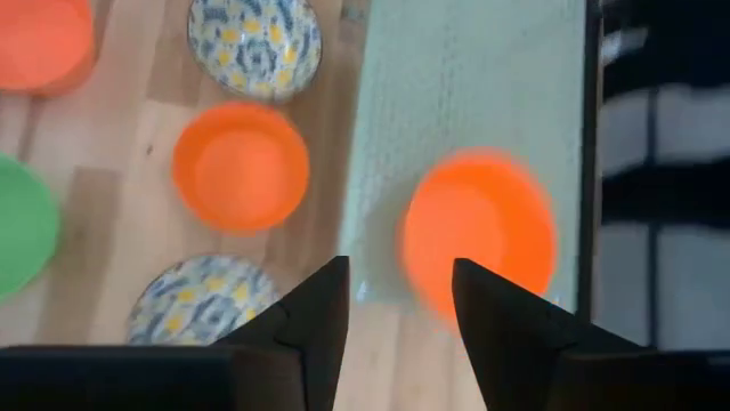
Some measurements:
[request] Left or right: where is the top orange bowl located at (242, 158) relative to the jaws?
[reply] left
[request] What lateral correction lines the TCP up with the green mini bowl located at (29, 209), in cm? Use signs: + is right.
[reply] -29.4
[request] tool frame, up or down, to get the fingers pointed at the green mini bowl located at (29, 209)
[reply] down
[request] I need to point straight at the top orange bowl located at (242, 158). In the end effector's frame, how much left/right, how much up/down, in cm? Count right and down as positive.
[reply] (-13.4, 2.7)
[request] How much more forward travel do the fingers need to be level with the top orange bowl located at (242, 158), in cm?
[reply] 27.2
